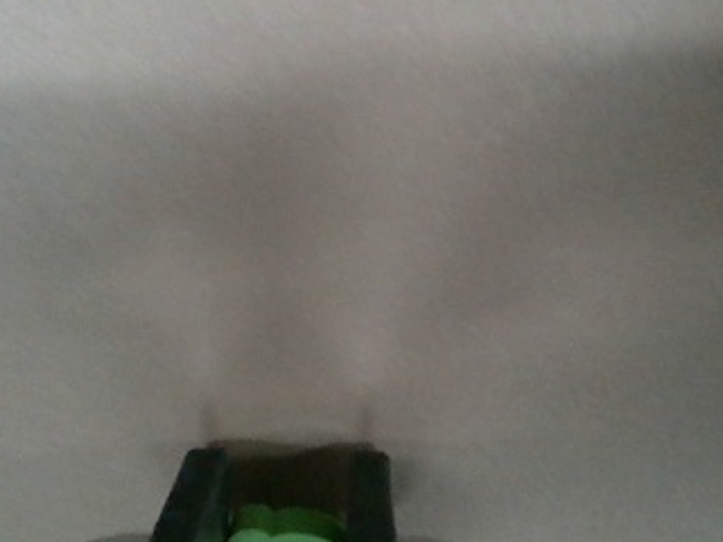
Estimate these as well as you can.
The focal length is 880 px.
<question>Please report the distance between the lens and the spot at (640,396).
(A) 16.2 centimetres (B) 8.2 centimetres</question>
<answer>(A)</answer>
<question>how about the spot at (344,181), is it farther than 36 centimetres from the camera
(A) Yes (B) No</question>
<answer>(B)</answer>
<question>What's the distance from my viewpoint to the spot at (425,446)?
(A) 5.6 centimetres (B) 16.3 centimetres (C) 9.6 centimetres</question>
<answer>(B)</answer>
